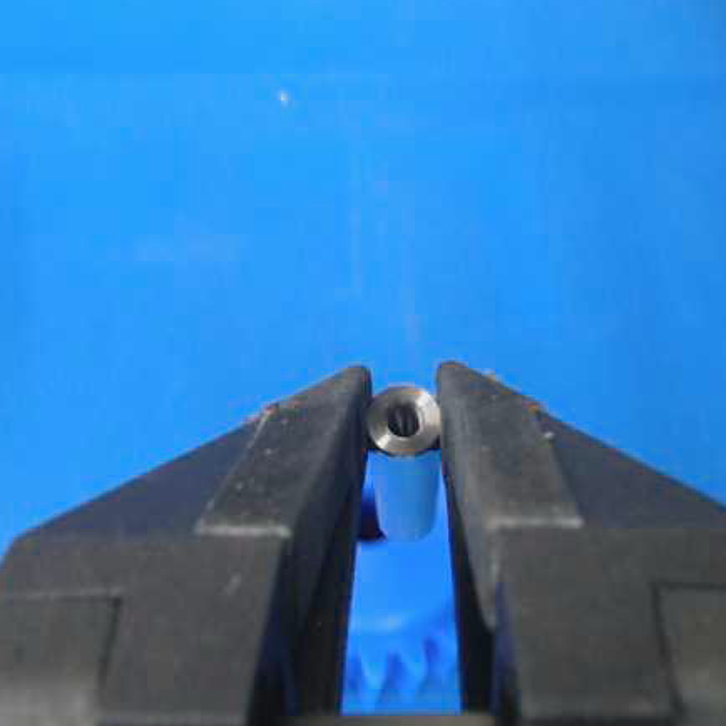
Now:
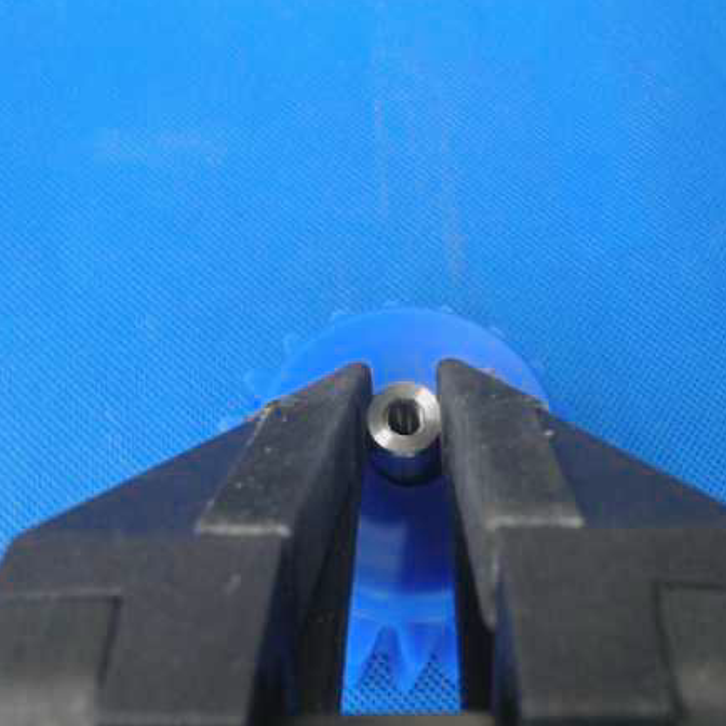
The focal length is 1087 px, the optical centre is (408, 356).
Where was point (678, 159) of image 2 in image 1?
[597, 303]
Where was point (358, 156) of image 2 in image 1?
[356, 301]
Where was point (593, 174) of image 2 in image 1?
[532, 314]
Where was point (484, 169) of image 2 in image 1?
[450, 311]
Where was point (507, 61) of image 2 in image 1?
[468, 230]
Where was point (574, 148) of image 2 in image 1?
[518, 294]
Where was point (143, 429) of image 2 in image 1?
hidden
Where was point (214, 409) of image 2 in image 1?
hidden
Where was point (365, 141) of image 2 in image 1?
[361, 289]
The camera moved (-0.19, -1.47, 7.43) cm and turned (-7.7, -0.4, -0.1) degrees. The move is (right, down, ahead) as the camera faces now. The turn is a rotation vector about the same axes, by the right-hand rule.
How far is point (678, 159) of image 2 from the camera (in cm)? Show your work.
In image 1: (597, 303)
Lens distortion: small
Without the rotation = (597, 303) rotated by (7.7, 0.4, 0.1) degrees = (608, 155)
Parallax in x = 608 - 678 = -70 px
Pixels from centre = 608 - 408 = 200 px
Depth = (focal length × move right - pixels from centre × move ahead) / parallax = (1087 × (-0.19) - 200 × 7.43) / (-70) = (-206.53 - 1486) / (-70) = -1692.53 / (-70) = 24.2 cm
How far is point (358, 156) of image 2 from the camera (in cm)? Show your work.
In image 1: (356, 301)
Lens distortion: small
Without the rotation = (356, 301) rotated by (7.7, 0.4, 0.1) degrees = (363, 153)
Parallax in x = 363 - 358 = 5 px, too small to triangulate
Depth ≈ 24.1 cm
